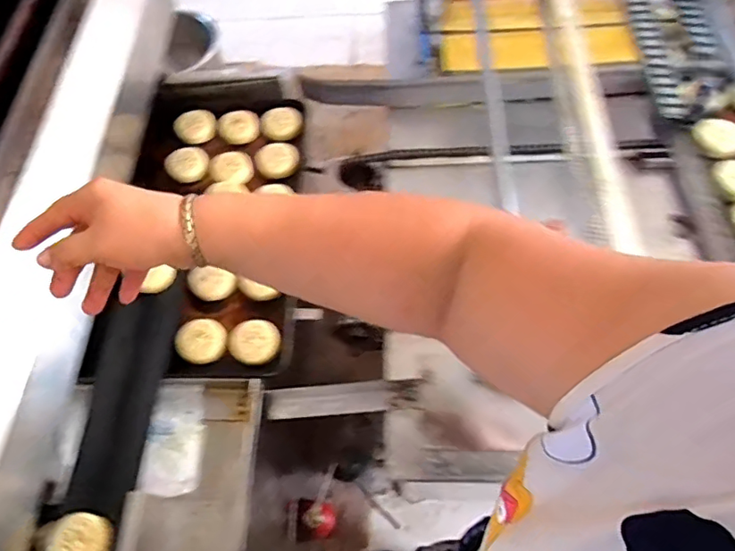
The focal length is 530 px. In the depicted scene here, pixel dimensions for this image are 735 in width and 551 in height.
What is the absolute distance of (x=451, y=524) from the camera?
4.209 feet

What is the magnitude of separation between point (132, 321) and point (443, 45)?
80.1cm

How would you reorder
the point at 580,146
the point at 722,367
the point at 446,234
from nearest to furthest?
the point at 722,367 → the point at 446,234 → the point at 580,146

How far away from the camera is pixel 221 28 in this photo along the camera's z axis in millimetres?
2394

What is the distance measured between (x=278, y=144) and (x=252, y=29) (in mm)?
1593

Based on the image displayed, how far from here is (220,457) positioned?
81.8cm

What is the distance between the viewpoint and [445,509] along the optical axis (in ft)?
4.25

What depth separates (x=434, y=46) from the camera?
1.12 meters

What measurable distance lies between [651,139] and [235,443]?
938mm

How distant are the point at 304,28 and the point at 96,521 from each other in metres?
2.08

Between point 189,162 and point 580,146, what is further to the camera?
point 189,162

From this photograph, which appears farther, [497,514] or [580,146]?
[580,146]

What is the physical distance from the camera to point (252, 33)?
2365mm

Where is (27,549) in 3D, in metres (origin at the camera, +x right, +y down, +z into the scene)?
(-0.436, 0.351, 0.668)

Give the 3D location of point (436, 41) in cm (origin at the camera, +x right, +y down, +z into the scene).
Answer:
(14.4, -49.2, 112.0)

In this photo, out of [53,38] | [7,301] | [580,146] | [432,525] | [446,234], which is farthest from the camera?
[432,525]

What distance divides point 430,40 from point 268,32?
57.29 inches

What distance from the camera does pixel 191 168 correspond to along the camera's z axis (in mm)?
1039

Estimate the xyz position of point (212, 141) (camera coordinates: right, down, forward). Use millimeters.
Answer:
(-320, -275, 1082)

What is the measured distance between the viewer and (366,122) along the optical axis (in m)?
1.83

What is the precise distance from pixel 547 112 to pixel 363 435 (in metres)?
0.86

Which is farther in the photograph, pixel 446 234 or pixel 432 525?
pixel 432 525

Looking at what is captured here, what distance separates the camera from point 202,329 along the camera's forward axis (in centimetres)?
87.2
